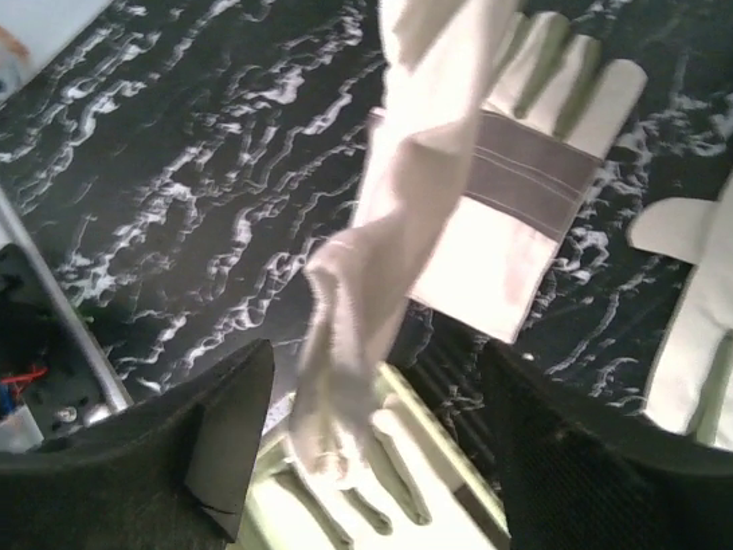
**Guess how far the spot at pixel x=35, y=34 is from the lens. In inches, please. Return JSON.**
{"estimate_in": 24.3}

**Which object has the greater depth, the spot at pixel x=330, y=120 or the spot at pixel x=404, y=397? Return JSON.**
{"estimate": "spot at pixel x=330, y=120"}

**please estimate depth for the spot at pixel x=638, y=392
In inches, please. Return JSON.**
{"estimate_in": 14.4}

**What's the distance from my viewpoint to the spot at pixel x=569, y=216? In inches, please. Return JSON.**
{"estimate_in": 15.6}

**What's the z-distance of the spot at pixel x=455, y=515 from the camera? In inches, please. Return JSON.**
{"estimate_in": 13.8}

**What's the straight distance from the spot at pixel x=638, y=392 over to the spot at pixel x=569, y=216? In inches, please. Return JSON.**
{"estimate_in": 5.4}

